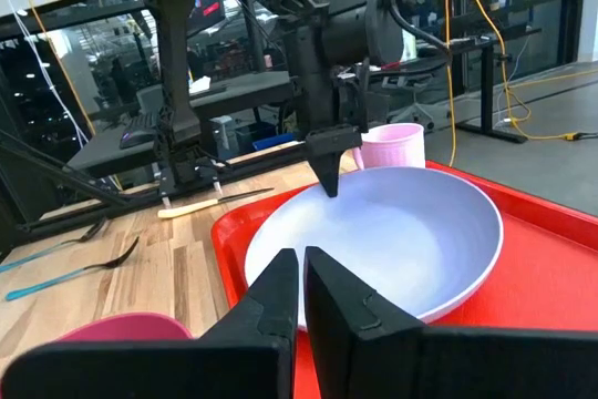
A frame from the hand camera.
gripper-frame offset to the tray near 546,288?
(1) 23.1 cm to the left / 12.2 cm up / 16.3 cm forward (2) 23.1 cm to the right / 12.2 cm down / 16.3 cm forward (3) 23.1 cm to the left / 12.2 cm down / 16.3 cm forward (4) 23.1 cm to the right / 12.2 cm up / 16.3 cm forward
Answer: 2
